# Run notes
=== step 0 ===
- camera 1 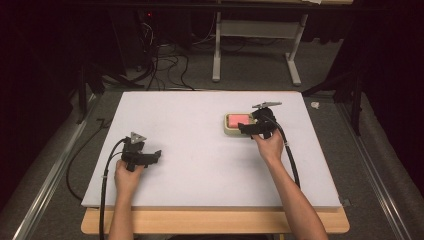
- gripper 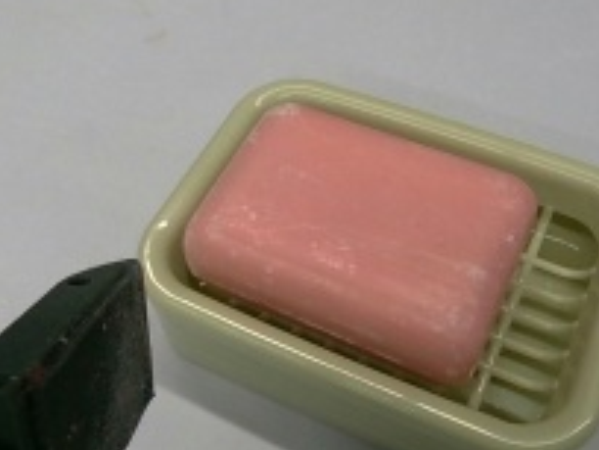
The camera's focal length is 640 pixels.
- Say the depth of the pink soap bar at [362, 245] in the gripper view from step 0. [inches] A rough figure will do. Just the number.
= 6
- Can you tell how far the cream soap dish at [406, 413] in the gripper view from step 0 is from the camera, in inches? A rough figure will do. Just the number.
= 6
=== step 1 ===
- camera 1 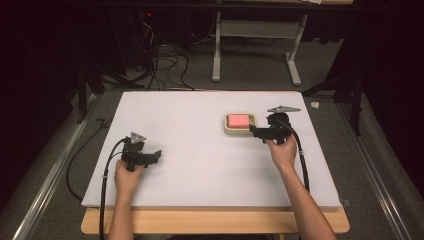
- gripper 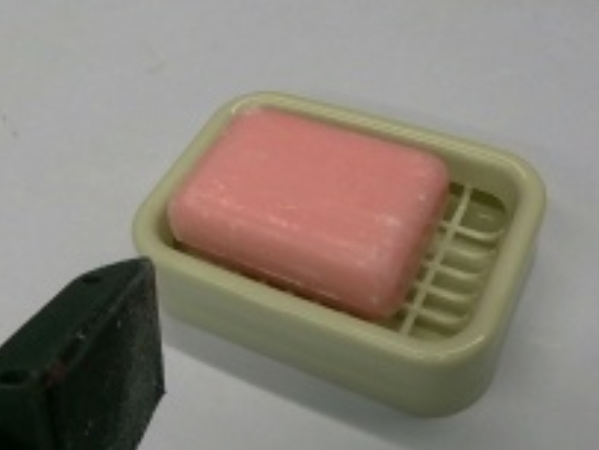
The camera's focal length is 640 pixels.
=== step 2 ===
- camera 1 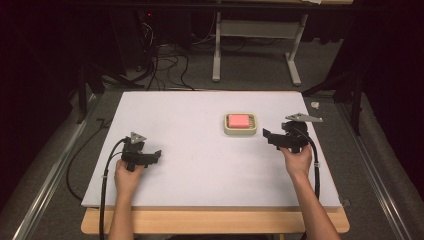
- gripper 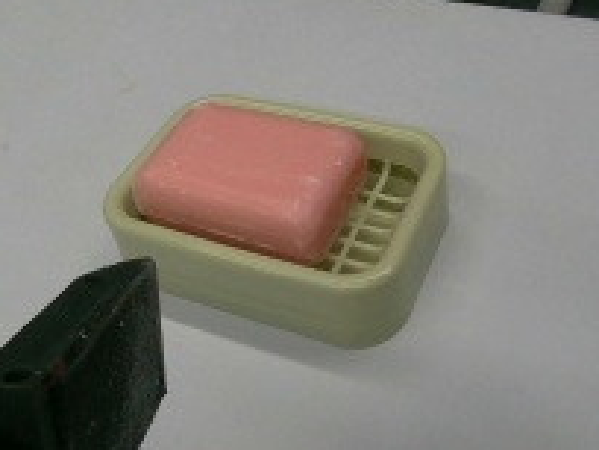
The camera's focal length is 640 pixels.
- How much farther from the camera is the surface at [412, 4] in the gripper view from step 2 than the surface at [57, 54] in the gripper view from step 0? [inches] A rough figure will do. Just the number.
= 4
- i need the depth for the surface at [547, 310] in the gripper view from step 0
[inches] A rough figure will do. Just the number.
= 7
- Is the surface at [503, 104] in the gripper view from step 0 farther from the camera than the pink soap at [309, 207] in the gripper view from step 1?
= yes
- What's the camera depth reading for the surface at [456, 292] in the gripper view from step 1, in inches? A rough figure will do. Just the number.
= 8
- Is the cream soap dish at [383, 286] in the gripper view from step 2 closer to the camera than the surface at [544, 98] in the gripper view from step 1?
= yes
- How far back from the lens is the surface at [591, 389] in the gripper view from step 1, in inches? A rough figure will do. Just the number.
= 7
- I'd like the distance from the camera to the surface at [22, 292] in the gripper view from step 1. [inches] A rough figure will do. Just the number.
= 10
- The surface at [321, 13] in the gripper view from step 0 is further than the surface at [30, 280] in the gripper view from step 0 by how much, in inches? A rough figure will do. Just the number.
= 2
